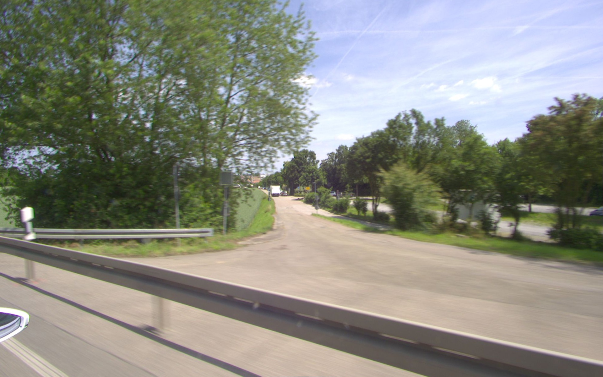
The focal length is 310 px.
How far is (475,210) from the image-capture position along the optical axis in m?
26.3

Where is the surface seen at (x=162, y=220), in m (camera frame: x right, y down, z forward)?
(-5.90, 1.06, 13.01)

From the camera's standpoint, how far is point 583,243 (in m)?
19.0

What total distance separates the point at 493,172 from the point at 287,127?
54.7ft

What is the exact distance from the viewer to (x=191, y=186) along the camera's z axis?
1318 centimetres

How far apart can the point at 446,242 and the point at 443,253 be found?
2503 mm

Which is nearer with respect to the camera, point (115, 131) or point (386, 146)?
point (115, 131)

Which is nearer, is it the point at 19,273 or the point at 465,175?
the point at 19,273

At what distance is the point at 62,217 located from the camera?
1246cm

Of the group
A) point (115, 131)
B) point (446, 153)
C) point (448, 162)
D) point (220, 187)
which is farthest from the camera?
point (448, 162)

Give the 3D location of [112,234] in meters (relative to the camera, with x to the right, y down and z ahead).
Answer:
(-6.53, 1.34, 10.63)

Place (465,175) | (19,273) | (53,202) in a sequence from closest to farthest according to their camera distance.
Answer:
1. (19,273)
2. (53,202)
3. (465,175)

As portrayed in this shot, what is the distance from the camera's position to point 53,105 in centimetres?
1000

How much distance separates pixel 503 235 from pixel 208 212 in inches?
967

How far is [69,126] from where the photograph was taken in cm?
1037

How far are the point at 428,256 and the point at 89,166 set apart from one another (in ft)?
42.0

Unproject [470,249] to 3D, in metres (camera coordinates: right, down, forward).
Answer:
(6.43, 2.04, 11.73)

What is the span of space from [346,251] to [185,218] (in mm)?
7047

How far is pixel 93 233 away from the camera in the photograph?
34.5 ft

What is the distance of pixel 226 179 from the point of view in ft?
46.4

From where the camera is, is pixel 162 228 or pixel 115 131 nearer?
pixel 115 131

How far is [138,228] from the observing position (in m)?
10.9

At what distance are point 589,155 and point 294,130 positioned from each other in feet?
62.5
